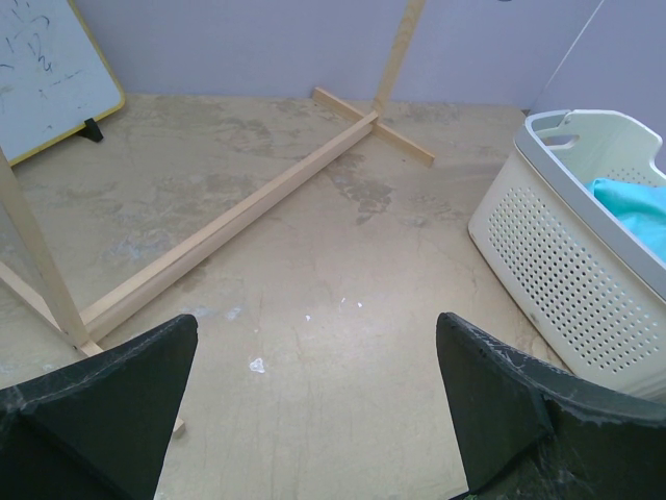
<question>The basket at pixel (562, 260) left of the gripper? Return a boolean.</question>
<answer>false</answer>
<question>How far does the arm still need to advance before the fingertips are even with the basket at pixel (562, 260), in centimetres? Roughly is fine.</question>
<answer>24</answer>
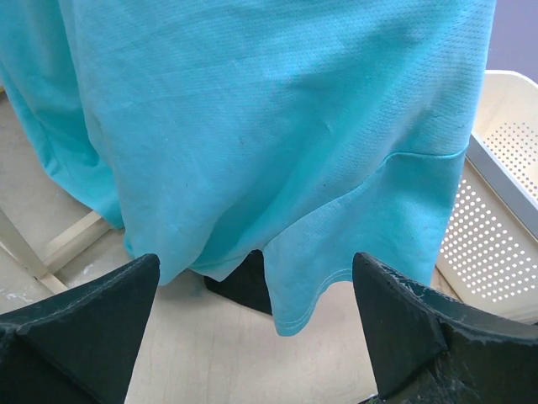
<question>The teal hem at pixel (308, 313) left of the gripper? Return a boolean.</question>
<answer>false</answer>
